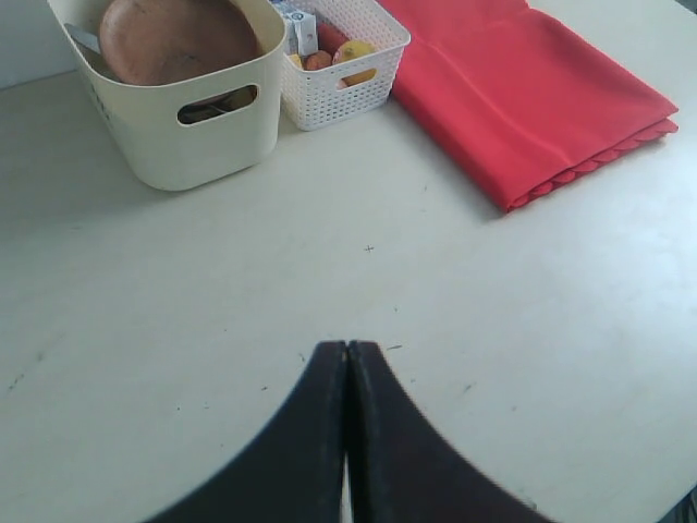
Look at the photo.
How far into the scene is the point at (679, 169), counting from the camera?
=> Its depth is about 634 millimeters.
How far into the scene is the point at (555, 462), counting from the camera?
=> Its depth is about 425 millimeters.
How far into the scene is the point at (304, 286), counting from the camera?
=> Its depth is about 496 millimeters.
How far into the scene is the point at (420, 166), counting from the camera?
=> Its depth is about 599 millimeters.
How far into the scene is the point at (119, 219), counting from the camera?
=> Its depth is about 521 millimeters.
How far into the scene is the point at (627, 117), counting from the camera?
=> Its depth is about 662 millimeters.
